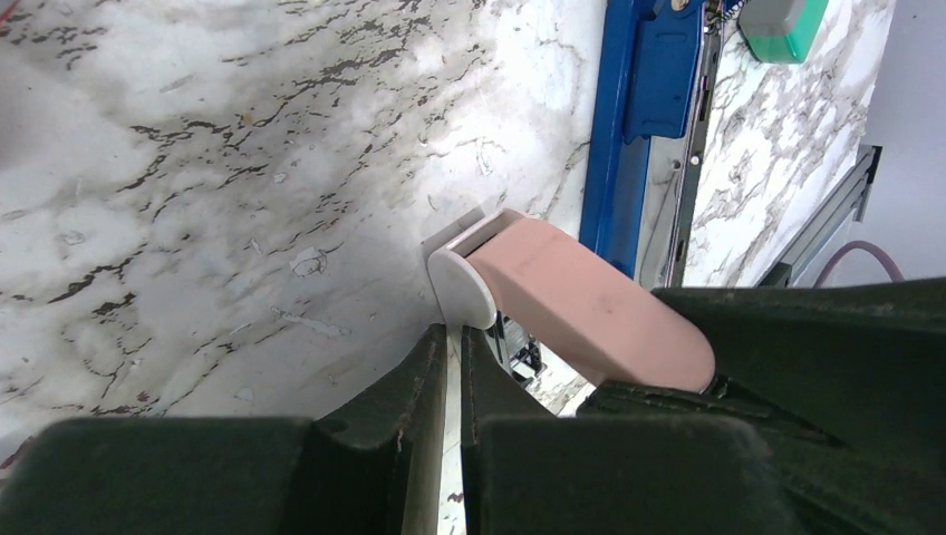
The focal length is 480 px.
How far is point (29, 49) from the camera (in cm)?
7.3
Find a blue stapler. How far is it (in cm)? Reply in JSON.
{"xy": [662, 45], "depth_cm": 15.5}
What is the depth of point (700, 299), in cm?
10.9
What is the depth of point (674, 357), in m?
0.106
